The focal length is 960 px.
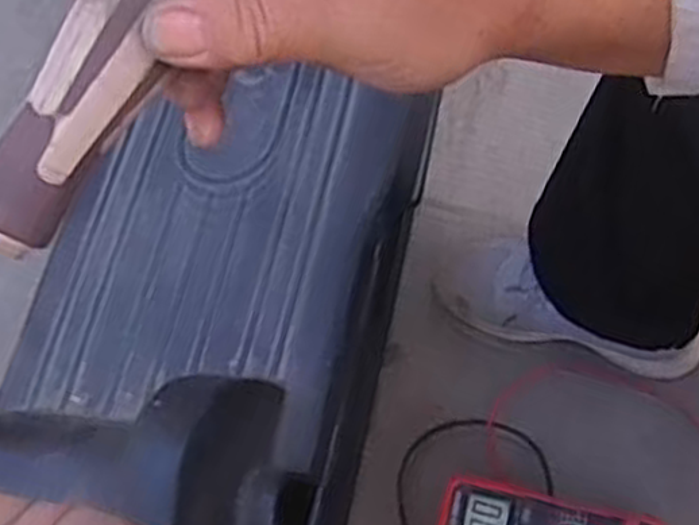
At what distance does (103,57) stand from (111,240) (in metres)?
0.462

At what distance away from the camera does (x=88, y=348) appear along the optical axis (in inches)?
27.45

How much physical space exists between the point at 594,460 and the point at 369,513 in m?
0.214

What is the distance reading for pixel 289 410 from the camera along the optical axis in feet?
2.024

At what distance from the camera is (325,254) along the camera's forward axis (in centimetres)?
66.4

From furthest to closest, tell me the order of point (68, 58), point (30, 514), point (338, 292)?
point (338, 292), point (30, 514), point (68, 58)

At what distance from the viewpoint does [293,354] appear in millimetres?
640

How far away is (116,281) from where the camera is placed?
71.5cm

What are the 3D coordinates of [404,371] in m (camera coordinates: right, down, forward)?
(0.054, 0.106, 0.929)

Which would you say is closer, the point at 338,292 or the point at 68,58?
the point at 68,58

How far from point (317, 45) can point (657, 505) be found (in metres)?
0.693

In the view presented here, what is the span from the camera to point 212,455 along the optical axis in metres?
0.585

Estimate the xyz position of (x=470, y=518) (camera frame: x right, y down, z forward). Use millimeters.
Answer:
(104, 220, 814)

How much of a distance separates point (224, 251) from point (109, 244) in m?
0.087

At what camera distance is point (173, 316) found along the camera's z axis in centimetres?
68.7

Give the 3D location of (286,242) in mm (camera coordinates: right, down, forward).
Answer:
(-42, -14, 683)

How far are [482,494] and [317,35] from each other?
61.2 cm

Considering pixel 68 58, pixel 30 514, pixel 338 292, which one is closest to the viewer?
pixel 68 58

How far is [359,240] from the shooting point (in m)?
0.674

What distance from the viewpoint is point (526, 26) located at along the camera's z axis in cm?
32.0

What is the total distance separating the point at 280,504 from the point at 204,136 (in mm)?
327

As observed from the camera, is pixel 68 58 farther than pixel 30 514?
No
